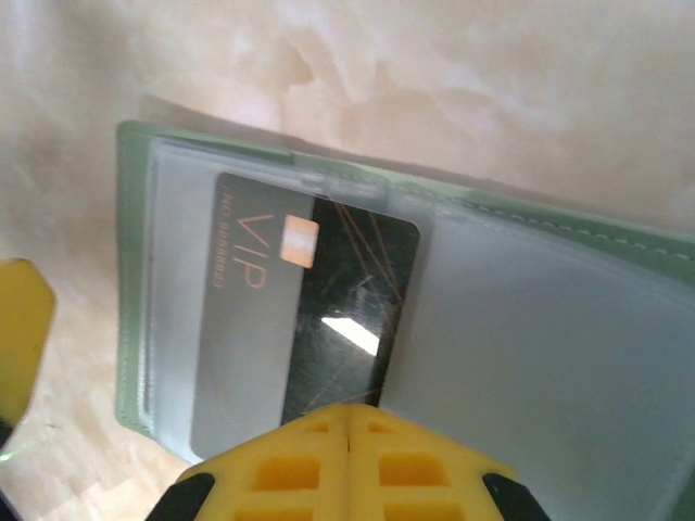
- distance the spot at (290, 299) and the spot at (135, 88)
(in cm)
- 9.1 cm.
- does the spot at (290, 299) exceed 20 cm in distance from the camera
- Nope.
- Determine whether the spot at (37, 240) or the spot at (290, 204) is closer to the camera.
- The spot at (290, 204).
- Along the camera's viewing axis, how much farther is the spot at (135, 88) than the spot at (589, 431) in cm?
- 5.8 cm.
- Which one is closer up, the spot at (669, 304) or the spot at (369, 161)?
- The spot at (669, 304).
